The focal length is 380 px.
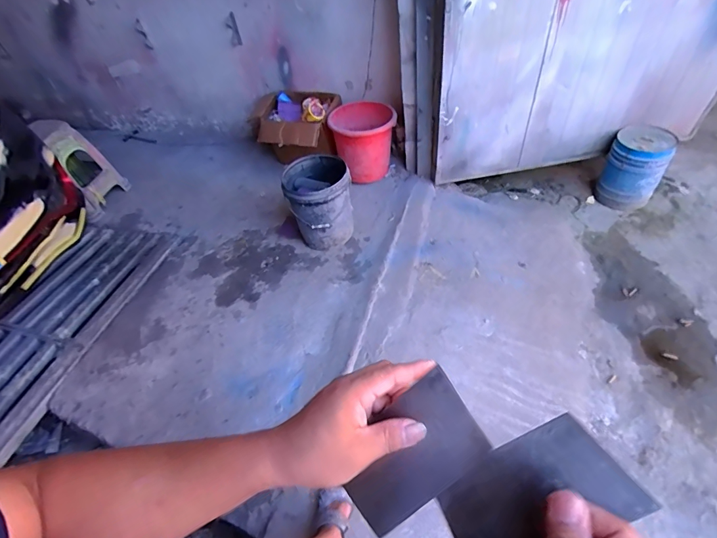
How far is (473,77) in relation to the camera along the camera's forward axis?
1.829 metres

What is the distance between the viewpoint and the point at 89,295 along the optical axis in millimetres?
1975

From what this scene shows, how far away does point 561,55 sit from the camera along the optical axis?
181.4 centimetres

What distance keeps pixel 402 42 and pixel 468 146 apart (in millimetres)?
614

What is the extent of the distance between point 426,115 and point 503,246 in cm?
78.5

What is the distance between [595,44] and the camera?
1818mm

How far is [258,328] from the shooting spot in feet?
5.533

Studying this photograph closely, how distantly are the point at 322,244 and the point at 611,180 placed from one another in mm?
1661

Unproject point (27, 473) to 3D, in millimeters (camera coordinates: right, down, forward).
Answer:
(-253, 157, 285)

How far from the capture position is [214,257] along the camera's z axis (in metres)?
2.047

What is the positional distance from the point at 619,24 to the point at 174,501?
237.0 centimetres

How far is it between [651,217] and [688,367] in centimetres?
98.0

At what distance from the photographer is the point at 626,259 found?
6.485ft

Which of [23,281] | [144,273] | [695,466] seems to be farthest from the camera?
[144,273]

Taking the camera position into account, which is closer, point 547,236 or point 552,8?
point 552,8

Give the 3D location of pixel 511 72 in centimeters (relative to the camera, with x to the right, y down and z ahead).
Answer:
(72.5, -92.9, 183.8)

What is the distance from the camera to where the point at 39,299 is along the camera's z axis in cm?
189.8

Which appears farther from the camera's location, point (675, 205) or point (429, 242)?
point (675, 205)

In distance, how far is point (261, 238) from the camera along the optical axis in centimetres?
207.2

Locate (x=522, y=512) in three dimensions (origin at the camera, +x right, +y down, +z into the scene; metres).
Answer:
(0.122, 0.180, 0.283)

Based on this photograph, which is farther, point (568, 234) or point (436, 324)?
point (568, 234)

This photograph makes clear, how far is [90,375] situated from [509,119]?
232.7 centimetres

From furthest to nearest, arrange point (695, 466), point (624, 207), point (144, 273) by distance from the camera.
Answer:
1. point (624, 207)
2. point (144, 273)
3. point (695, 466)
